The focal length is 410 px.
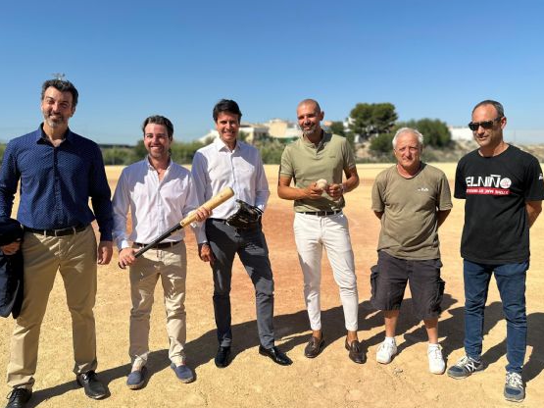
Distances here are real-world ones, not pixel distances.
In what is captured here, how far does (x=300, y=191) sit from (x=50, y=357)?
289 cm

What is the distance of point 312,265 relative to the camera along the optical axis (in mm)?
4059

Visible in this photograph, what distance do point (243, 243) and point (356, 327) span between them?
1413mm

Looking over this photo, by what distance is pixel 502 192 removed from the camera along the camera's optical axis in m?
3.45

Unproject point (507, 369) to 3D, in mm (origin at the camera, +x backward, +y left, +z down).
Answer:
(-3522, -1997, 1403)

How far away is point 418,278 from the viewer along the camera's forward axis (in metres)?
3.81

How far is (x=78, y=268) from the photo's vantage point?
3270 millimetres

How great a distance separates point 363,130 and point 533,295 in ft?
224

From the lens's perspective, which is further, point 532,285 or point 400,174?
point 532,285

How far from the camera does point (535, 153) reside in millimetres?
50069

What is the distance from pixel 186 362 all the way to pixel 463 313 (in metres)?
3.45

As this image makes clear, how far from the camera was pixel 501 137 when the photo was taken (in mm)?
3566

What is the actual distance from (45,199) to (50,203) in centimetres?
4

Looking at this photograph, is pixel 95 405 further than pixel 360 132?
No

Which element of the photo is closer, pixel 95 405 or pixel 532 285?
pixel 95 405

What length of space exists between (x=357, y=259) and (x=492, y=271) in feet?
13.5

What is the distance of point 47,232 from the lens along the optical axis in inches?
123

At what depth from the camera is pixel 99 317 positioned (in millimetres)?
4919

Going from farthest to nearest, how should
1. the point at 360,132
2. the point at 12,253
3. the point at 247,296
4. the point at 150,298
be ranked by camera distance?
1. the point at 360,132
2. the point at 247,296
3. the point at 150,298
4. the point at 12,253

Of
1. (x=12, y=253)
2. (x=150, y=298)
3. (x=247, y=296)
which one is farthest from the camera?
(x=247, y=296)

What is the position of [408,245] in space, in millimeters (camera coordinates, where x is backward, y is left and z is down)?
(-3831, -1256, 385)

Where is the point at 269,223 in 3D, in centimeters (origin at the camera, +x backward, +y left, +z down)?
(-1109, 8, 52)

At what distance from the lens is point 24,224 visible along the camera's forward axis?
3.12 m
